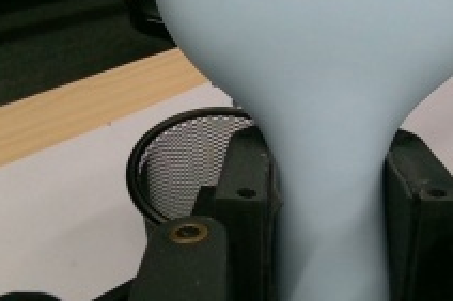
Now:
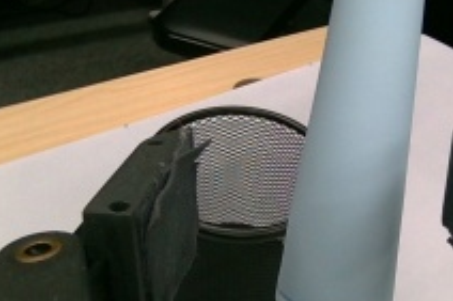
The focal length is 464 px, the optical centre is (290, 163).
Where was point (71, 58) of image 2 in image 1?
[49, 45]
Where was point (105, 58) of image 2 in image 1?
[84, 43]
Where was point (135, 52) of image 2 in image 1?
[114, 35]
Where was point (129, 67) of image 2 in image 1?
[109, 51]
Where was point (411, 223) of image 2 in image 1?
hidden
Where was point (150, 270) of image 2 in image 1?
on the gripper
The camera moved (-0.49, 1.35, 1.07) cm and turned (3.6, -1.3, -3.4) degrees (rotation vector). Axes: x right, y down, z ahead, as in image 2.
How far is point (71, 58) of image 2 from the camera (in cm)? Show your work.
Same point in image 1: (49, 45)
Lens distortion: small
With the camera's turn undone = (49, 45) rotated by (-3.6, 1.3, 3.4) degrees = (72, 63)
Disparity in y = 63 - 58 = 5 px, too small to triangulate
Depth ~ 157.2 cm
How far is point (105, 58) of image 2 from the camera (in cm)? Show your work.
Same point in image 1: (84, 43)
Lens distortion: small
With the camera's turn undone = (84, 43) rotated by (-3.6, 1.3, 3.4) degrees = (106, 63)
Disparity in y = 63 - 58 = 5 px, too small to triangulate
Depth ~ 160.1 cm
